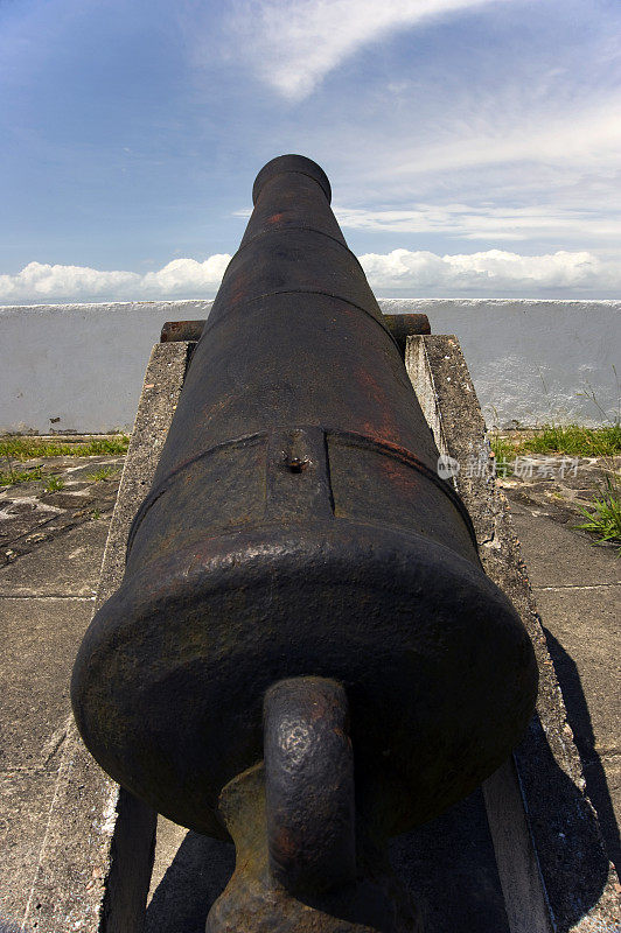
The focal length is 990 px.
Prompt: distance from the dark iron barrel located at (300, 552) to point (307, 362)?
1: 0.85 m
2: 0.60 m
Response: 2

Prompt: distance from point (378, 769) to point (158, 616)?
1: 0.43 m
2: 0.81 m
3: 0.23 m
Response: 1

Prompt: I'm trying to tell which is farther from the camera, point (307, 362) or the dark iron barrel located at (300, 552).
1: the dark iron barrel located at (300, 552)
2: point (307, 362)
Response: 2

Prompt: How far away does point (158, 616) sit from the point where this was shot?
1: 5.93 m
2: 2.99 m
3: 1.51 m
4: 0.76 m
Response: 3

